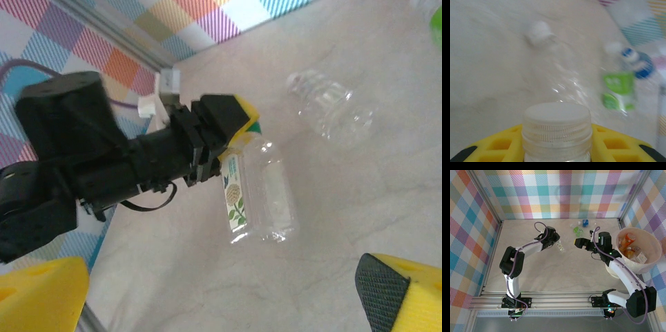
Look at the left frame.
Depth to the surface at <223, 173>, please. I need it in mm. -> 293 millimetres
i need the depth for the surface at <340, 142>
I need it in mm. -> 349 millimetres
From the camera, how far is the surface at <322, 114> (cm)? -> 38.4 centimetres
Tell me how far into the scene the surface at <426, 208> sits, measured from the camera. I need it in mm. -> 259 millimetres
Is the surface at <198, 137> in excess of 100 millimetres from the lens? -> yes
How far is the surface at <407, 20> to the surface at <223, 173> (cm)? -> 31.4 centimetres
